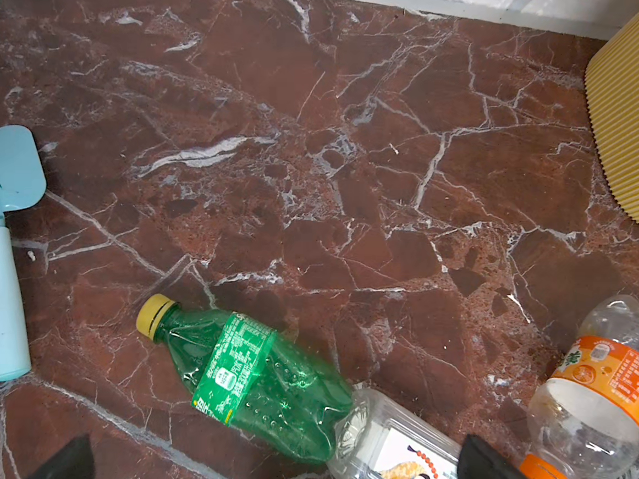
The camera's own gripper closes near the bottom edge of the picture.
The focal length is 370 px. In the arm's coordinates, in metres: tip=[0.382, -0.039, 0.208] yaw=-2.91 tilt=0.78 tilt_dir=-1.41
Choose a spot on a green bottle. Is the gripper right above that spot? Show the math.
Green bottle: pixel (257, 383)
Spot straight below the gripper: (255, 408)
Gap right in the picture: about 0.001 m
Gap up in the picture: about 0.015 m
Picture right, in the arm's axes = (cos(yaw), sin(yaw)) = (cos(-2.91), sin(-2.91)) = (-0.973, -0.230)
Picture up, in the arm's axes = (-sin(yaw), cos(yaw)) = (0.230, -0.973)
Move = gap right * picture right + gap up * picture up = 0.001 * (-0.973, -0.230) + 0.015 * (0.230, -0.973) = (0.002, -0.015) m
Goal = tip + move = (0.382, -0.039) + (0.002, -0.015) = (0.384, -0.054) m
Distance to move = sqrt(0.002^2 + (-0.015)^2) = 0.015 m
Lined up (within 0.02 m)? 0.015 < 0.02, so yes
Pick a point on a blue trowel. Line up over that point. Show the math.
Blue trowel: pixel (0, 184)
Spot straight below the gripper: (255, 408)
Gap right in the picture: about -0.196 m
Gap up in the picture: about 0.150 m
Picture right, in the arm's axes = (cos(yaw), sin(yaw)) = (cos(-2.91), sin(-2.91)) = (-0.973, -0.230)
Picture up, in the arm's axes = (-sin(yaw), cos(yaw)) = (0.230, -0.973)
Move = gap right * picture right + gap up * picture up = -0.196 * (-0.973, -0.230) + 0.150 * (0.230, -0.973) = (0.225, -0.101) m
Goal = tip + move = (0.382, -0.039) + (0.225, -0.101) = (0.607, -0.140) m
Distance to move = sqrt(0.225^2 + (-0.101)^2) = 0.247 m
Already lined up (within 0.02 m)? 0.247 >= 0.02, so no
